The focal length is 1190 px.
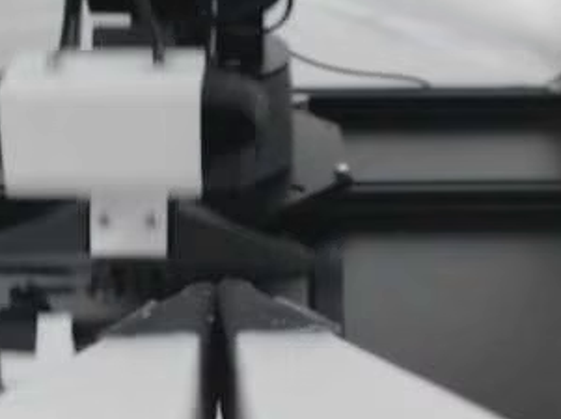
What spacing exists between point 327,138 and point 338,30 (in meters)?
0.187

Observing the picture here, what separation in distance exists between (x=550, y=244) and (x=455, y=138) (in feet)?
0.543

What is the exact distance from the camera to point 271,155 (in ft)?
2.545

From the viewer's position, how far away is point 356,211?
785 mm

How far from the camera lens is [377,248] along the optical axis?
29.27 inches

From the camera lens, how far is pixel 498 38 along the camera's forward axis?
0.971 meters

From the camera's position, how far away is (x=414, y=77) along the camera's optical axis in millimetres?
986

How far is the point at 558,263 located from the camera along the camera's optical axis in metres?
0.729

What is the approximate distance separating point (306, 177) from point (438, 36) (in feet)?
0.850

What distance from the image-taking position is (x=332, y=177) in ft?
2.552

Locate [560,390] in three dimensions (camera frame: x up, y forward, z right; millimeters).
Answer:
(-93, 617, 144)

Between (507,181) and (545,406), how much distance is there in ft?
0.735

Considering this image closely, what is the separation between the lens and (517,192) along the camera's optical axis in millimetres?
785

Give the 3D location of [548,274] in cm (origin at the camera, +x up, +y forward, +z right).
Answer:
(-3.9, 72.0, 16.1)

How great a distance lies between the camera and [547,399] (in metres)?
0.610

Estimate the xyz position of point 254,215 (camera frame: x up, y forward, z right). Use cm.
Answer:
(-0.4, 73.7, -1.6)

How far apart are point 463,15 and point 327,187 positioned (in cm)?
27.0
